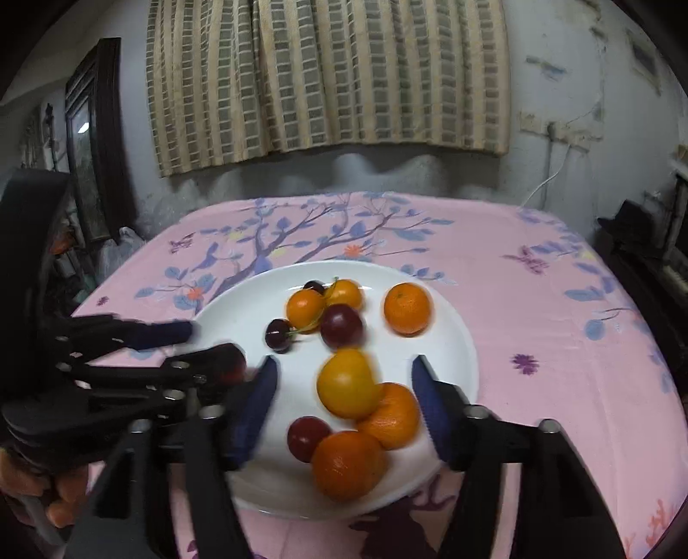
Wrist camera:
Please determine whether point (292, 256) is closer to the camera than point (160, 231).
Yes.
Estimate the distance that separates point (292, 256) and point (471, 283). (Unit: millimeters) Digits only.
239
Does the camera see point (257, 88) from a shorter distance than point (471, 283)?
No.
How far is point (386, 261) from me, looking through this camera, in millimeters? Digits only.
337
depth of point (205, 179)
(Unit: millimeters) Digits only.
1008
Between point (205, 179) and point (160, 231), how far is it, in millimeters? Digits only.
313
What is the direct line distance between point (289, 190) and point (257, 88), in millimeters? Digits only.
439
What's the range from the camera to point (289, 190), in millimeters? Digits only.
983
